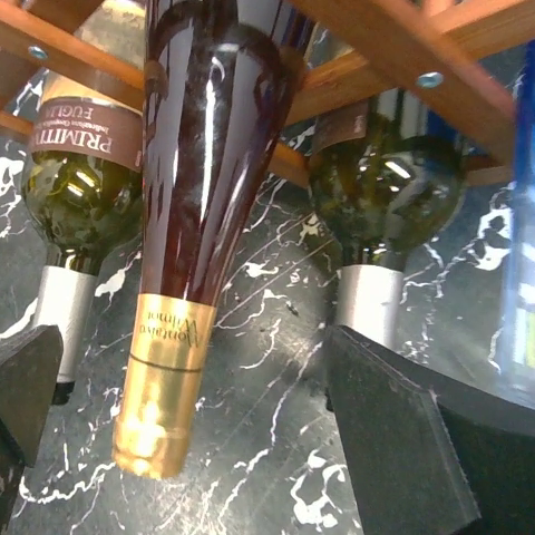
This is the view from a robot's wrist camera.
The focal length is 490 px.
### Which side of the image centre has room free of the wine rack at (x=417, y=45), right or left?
left

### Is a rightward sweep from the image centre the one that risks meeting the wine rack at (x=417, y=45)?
yes

